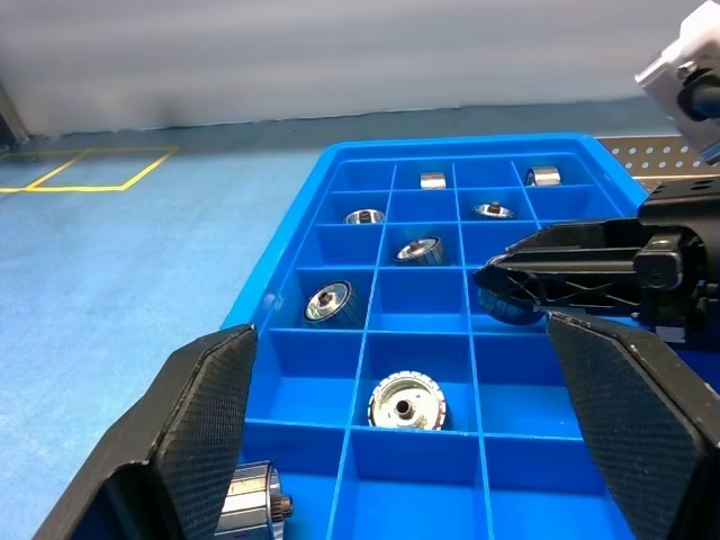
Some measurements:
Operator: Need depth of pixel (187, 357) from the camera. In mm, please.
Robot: Roughly 79 millimeters.
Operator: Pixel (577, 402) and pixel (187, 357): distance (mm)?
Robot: Somewhere around 79 millimeters.
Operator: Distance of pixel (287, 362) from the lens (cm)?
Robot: It's 22.8 centimeters away.
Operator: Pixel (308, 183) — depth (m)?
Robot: Maybe 0.311 meters.
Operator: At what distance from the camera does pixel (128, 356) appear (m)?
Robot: I'd estimate 0.318 meters.
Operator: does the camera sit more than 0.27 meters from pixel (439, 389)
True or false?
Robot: false
